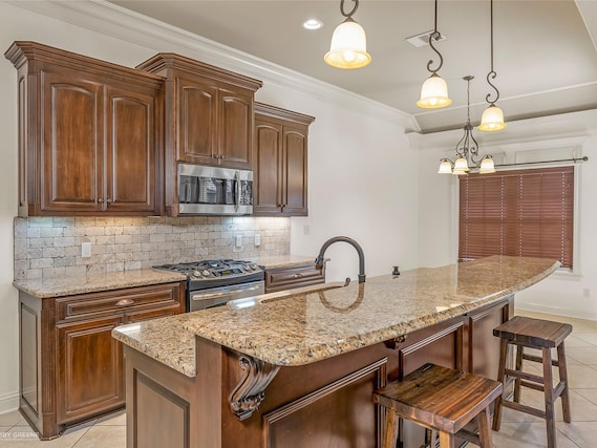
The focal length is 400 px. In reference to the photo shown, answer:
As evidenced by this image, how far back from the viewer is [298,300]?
64.3 inches

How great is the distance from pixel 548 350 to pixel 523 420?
0.75 m

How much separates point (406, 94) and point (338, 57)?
382 centimetres

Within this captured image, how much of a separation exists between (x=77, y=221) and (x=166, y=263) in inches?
32.6

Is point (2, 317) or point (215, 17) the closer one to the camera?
point (2, 317)

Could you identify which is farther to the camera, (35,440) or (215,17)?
(215,17)

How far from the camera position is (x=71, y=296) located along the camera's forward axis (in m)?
2.54

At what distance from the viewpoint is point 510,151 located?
599cm

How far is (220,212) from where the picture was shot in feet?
11.5

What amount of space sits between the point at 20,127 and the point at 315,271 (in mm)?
2833

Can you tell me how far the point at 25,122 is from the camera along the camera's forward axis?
2704 millimetres

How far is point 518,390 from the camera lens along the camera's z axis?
2836 millimetres

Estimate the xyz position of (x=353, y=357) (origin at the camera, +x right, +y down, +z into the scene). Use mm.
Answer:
(210, 513, 1535)

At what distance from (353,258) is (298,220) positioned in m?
1.19

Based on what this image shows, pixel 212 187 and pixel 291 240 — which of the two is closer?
pixel 212 187

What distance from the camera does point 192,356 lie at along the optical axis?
1348 mm

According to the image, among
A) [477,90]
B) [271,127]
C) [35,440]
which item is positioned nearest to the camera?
[35,440]

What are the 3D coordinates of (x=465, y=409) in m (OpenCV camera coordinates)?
(0.61, 0.67, 1.45)

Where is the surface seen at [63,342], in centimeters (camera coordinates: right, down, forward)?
(-147, 74, 251)

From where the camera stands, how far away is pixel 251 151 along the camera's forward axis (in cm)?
376

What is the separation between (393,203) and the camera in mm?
6459

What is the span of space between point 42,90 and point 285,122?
2.29 metres

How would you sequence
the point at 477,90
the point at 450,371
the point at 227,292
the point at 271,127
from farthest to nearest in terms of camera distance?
the point at 477,90 → the point at 271,127 → the point at 227,292 → the point at 450,371
